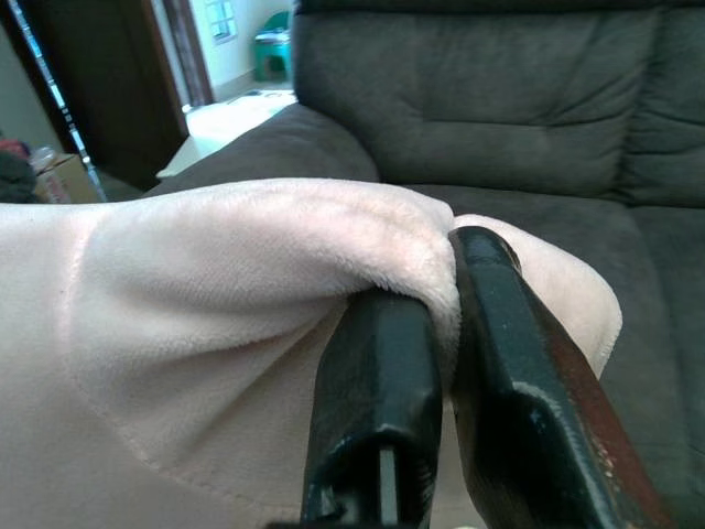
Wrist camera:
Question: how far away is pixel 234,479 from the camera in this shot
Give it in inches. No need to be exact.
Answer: 4 inches

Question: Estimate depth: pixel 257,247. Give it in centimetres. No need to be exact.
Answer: 7 centimetres

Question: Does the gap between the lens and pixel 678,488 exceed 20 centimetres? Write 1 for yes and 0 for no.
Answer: 1

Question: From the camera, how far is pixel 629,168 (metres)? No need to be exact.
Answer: 0.82 metres

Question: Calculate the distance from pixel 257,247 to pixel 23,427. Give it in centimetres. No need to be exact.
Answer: 9 centimetres

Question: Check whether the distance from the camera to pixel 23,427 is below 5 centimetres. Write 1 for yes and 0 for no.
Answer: 0

